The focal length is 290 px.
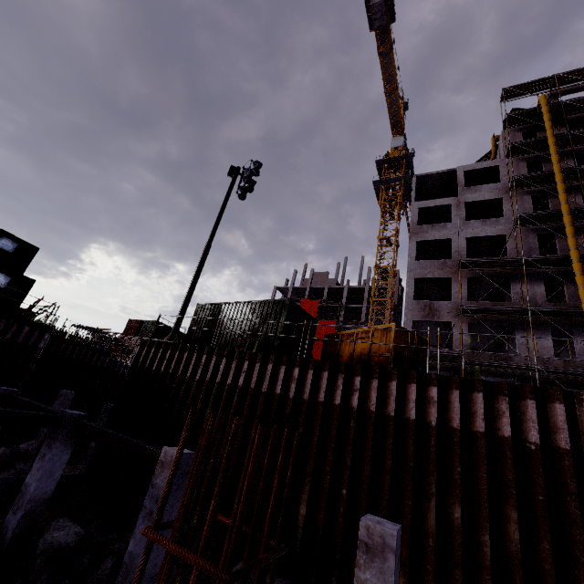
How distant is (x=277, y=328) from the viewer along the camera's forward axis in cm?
1179

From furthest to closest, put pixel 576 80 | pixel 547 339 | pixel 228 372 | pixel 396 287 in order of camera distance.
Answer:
pixel 396 287, pixel 576 80, pixel 547 339, pixel 228 372

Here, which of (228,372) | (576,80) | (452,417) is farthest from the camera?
(576,80)

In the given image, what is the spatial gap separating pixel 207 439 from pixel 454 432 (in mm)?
7517

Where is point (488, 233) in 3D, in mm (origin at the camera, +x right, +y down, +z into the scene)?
(16836, -5039, 25000)

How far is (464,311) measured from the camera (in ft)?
73.3

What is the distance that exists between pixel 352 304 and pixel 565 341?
36.9 meters

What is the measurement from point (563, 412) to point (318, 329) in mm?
46334

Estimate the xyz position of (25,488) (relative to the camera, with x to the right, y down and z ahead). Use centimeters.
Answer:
(-798, 588, 873)

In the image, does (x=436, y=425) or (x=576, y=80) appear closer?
(x=436, y=425)

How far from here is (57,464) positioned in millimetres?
9117

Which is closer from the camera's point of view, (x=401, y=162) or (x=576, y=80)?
(x=576, y=80)

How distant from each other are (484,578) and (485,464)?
202 centimetres

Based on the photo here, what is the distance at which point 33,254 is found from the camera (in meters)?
20.3

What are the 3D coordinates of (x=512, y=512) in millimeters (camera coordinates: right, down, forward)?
(4540, 4540, 6016)

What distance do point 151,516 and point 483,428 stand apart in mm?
7929

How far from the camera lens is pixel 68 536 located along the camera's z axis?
8.09 metres

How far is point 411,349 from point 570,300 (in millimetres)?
18825

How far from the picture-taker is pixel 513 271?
74.3ft

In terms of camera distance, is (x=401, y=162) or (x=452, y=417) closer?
(x=452, y=417)

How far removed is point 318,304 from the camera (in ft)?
189

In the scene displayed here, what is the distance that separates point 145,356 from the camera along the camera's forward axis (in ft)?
42.0

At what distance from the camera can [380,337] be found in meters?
10.0
